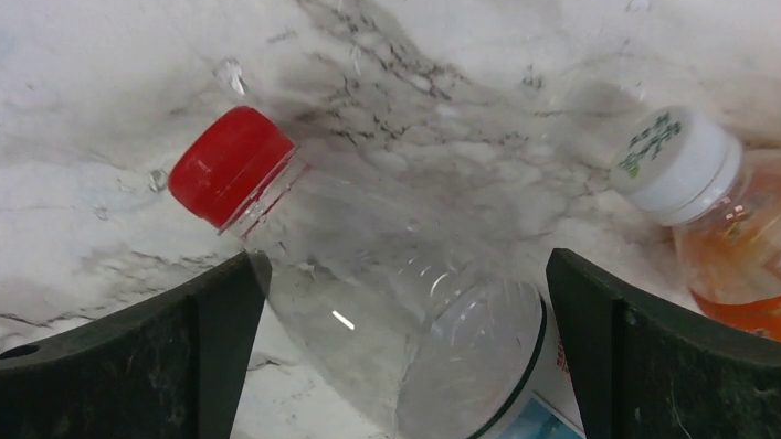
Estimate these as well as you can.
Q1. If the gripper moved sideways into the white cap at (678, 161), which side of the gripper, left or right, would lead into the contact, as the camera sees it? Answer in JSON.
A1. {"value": "right"}

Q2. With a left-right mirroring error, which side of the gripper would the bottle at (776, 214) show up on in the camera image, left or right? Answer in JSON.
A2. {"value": "left"}

